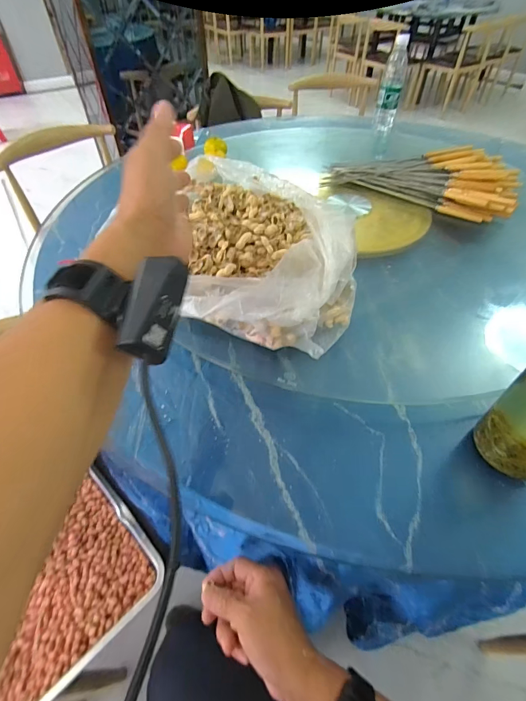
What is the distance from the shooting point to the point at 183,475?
0.40 m

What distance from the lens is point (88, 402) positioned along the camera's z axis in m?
0.22

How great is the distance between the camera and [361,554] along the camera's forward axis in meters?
0.35

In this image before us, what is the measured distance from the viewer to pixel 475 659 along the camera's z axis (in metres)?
0.82

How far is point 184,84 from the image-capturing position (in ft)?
6.21

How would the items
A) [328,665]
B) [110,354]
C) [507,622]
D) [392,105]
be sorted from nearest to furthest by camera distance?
[110,354] < [328,665] < [507,622] < [392,105]

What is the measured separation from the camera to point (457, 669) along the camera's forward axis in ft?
2.66

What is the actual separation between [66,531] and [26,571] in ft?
1.65

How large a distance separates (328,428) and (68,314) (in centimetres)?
32.1

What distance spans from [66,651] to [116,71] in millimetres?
2450

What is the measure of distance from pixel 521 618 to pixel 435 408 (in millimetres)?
840

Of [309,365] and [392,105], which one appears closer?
[309,365]

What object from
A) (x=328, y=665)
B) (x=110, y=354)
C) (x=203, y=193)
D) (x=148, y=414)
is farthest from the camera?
(x=203, y=193)

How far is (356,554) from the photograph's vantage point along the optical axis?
0.35 m

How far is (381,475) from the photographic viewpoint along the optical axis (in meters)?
0.40

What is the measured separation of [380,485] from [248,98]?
5.513 feet

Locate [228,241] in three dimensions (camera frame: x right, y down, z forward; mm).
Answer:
(-49, -158, 507)

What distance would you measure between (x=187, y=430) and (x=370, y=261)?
446 millimetres

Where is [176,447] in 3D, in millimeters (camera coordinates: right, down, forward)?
(-102, 115, 416)

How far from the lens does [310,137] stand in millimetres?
1017

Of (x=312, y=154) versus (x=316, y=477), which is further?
(x=312, y=154)

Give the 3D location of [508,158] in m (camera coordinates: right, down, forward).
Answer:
(0.785, -0.614, 1.121)
